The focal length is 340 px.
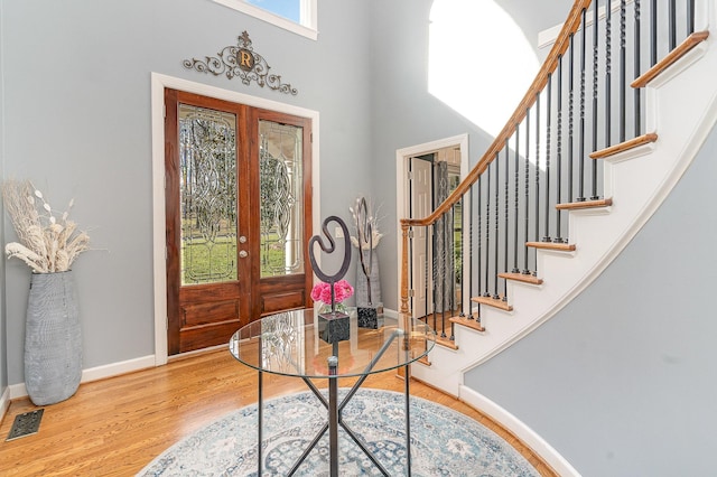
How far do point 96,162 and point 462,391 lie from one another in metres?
3.16

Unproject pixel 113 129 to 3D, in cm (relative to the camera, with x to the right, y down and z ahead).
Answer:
(-194, -86, 272)

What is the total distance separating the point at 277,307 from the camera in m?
3.66

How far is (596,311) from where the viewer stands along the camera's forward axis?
4.84 ft

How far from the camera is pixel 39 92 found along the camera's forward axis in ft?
7.99

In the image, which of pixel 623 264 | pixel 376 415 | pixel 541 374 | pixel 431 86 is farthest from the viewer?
pixel 431 86

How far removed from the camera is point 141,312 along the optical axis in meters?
2.87

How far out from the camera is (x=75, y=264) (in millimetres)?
2574

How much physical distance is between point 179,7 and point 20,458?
3.41 meters

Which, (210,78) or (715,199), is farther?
(210,78)

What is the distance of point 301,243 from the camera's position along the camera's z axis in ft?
12.7

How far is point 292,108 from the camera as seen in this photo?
12.3 feet

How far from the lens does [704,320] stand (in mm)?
1089

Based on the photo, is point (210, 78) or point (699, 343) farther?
point (210, 78)

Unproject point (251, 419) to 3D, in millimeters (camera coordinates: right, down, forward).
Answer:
(-657, 1110, 2111)

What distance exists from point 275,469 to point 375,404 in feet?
2.57

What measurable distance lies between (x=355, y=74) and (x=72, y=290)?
3.69 metres

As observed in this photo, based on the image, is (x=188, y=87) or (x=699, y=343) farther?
(x=188, y=87)

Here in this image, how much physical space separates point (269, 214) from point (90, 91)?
172 cm

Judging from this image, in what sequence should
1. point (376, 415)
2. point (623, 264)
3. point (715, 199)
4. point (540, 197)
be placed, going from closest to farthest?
1. point (715, 199)
2. point (623, 264)
3. point (376, 415)
4. point (540, 197)

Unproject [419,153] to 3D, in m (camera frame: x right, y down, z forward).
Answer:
(0.71, -0.98, 3.99)

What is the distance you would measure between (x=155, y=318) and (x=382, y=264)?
2577mm

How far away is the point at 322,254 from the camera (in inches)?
160
